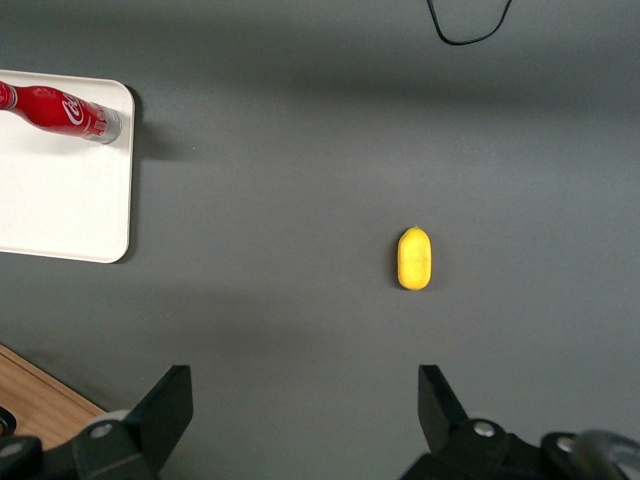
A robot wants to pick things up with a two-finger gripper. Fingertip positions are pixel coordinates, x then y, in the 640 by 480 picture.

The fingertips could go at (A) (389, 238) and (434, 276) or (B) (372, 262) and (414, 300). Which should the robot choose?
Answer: A

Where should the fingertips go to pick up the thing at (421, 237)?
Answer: [[389, 257], [433, 256]]

